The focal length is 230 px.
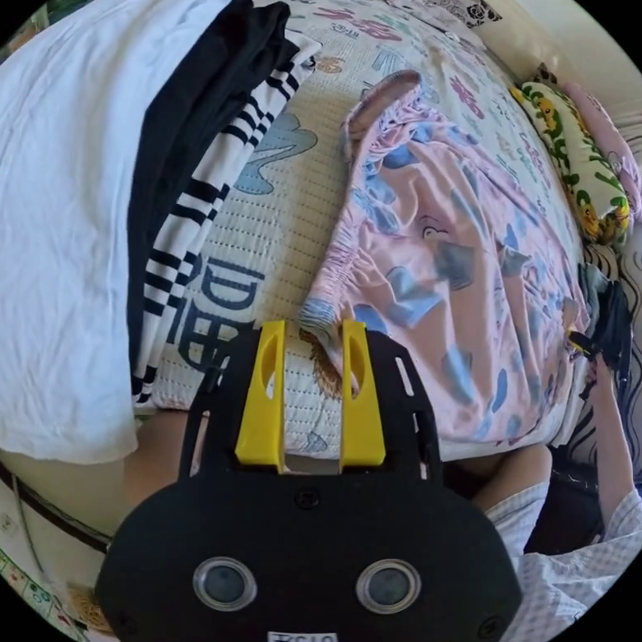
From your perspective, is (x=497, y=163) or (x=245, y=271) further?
(x=497, y=163)

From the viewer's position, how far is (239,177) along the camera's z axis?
18.9 cm

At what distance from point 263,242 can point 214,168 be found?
0.265 ft

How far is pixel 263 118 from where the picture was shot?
170 millimetres

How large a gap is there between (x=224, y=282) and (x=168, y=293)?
0.048 metres

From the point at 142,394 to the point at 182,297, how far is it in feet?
0.290

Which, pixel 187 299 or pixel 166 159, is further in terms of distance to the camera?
pixel 187 299

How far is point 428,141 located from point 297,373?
37.6 cm

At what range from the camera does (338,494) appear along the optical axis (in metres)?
0.048

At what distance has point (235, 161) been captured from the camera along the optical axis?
16.8 centimetres

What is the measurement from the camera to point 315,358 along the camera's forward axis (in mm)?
209

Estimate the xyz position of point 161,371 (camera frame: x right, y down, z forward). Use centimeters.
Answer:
(-12.9, 4.1, 15.9)

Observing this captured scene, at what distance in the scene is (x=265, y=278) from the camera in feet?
0.642

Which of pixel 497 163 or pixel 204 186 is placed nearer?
pixel 204 186

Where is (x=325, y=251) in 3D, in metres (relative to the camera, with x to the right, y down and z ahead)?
(0.004, -0.066, 0.215)

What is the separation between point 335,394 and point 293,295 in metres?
0.102

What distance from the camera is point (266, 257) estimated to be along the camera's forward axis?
0.646 ft

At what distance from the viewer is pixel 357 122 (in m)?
0.222

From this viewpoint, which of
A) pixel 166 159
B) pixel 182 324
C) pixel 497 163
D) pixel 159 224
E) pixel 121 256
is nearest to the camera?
pixel 121 256

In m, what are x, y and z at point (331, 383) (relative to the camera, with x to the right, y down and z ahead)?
(0.010, 0.059, 0.215)

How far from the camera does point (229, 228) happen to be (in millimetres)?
186

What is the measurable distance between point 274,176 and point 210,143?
0.238 feet

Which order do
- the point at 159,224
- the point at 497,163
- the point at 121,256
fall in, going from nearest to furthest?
the point at 121,256 < the point at 159,224 < the point at 497,163
